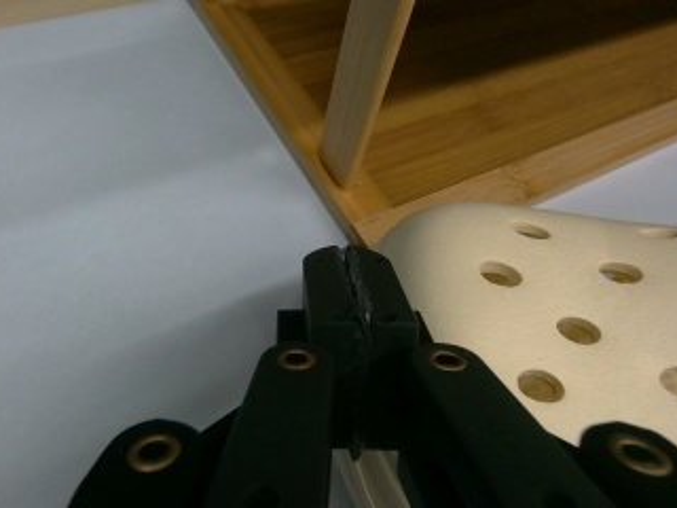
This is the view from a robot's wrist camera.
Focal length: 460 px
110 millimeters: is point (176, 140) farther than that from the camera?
yes
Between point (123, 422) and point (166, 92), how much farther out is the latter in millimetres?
71
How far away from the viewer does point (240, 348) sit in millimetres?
152
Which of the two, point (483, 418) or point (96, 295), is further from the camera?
point (96, 295)
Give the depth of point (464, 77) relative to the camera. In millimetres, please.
246
